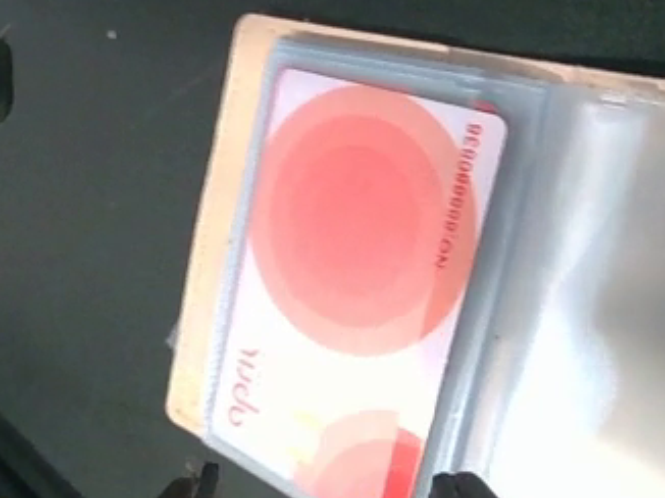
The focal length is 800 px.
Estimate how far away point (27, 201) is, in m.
0.265
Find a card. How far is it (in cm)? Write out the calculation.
Pixel: (376, 178)
Opposite edges: (294, 484), (395, 91)
Apparent size = √((395 - 294)² + (484 - 91)²) = 406 px
Physical size ≈ 8.7 cm
Distance from the camera = focal length · physical size / apparent size = 800 · 8.7 / 406 = 17.1 cm
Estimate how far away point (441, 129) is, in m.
0.148
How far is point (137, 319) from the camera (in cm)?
22.5
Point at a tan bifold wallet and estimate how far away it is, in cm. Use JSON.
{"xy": [651, 305], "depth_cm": 12.8}
